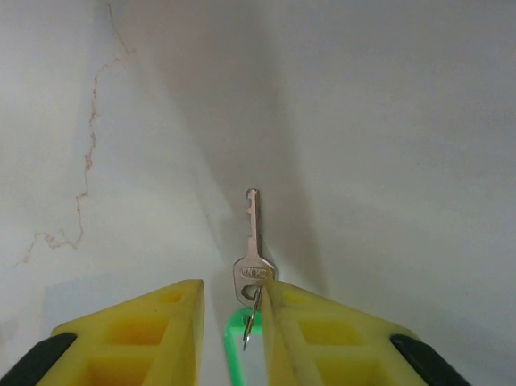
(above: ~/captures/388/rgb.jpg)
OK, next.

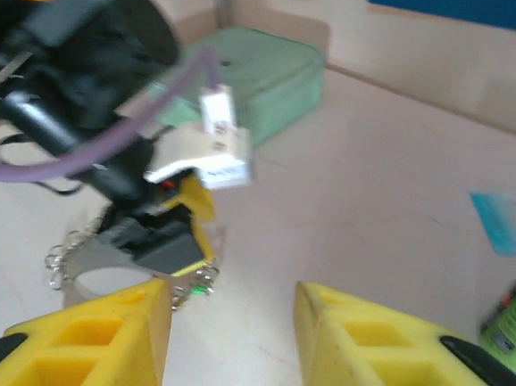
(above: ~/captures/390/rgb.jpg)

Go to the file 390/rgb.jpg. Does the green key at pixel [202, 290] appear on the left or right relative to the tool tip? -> left
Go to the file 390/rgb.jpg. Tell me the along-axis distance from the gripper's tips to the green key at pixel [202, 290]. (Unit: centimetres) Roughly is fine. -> 20
